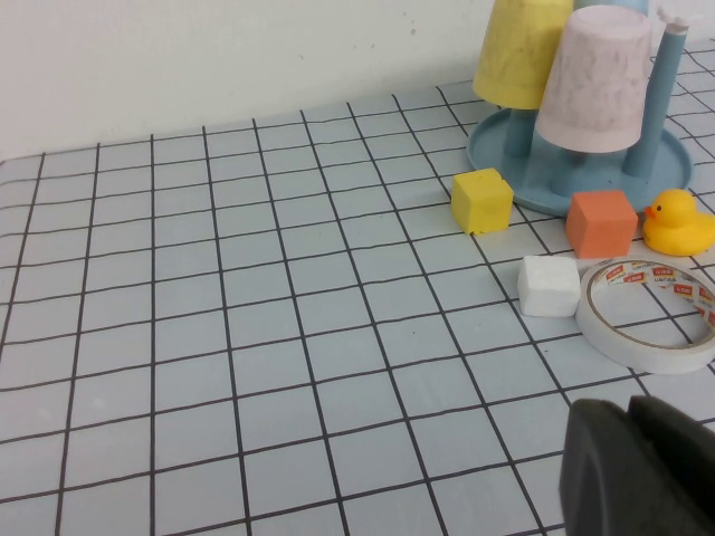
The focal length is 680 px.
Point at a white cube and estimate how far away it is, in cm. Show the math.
Location: (550, 281)
Edge pixels: (517, 286), (579, 286)
Size in pixels = 579 - 517 = 62 px
Physical size ≈ 3.9 cm
Depth = focal length * physical size / size in pixels = 680 * 3.9 / 62 = 42.8 cm
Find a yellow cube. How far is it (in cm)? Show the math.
Location: (483, 195)
Edge pixels: (482, 170), (482, 232)
Size in pixels = 232 - 170 = 62 px
Physical size ≈ 4.8 cm
Depth = focal length * physical size / size in pixels = 680 * 4.8 / 62 = 52.6 cm
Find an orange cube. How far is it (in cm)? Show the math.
Location: (601, 222)
Edge pixels: (566, 226), (636, 222)
Size in pixels = sqrt((636 - 566)^2 + (226 - 222)^2) = 70 px
Physical size ≈ 4.9 cm
Depth = focal length * physical size / size in pixels = 680 * 4.9 / 70 = 47.6 cm
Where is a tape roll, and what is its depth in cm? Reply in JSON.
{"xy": [644, 356], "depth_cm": 41.1}
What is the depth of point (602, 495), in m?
0.089
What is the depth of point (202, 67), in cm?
61.8
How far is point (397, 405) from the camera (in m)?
0.400
